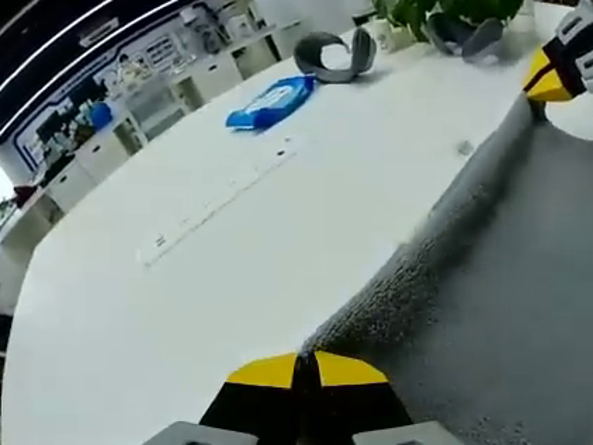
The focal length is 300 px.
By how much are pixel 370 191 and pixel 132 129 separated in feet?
8.379

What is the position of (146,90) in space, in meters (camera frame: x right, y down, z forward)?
(-1.281, -1.096, 2.107)

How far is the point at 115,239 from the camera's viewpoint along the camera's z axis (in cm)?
43.5

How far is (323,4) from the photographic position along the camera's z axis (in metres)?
2.433

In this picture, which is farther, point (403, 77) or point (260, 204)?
point (403, 77)

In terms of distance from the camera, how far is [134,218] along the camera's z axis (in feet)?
1.506

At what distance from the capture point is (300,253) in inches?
10.08

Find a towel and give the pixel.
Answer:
[538,256]

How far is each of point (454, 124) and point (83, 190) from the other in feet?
8.715

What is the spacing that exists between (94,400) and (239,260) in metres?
0.225

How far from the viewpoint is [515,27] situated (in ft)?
1.542

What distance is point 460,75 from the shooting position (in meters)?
0.398

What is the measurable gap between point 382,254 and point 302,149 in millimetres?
215

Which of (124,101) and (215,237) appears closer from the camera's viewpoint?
(215,237)

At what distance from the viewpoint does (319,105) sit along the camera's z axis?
19.03 inches

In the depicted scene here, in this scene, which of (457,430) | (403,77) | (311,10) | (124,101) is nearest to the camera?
(457,430)

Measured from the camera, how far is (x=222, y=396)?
7.7cm

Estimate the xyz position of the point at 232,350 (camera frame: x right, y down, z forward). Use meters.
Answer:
(-0.050, 0.097, 0.210)
